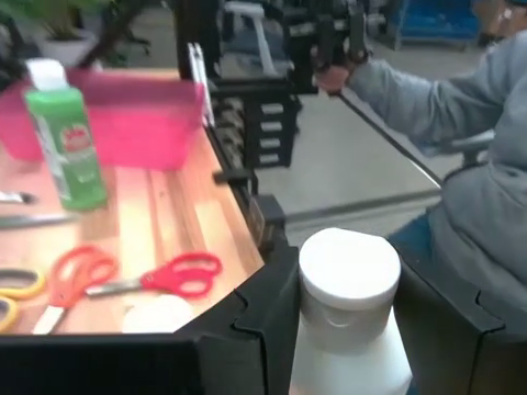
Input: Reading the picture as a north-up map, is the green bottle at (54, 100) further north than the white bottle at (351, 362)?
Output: Yes
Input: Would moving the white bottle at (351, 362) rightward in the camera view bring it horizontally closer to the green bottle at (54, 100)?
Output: No
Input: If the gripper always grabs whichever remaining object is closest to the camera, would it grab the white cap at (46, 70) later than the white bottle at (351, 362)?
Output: Yes
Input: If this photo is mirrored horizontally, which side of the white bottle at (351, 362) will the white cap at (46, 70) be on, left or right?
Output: Right
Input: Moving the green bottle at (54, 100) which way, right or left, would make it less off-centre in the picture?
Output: Right
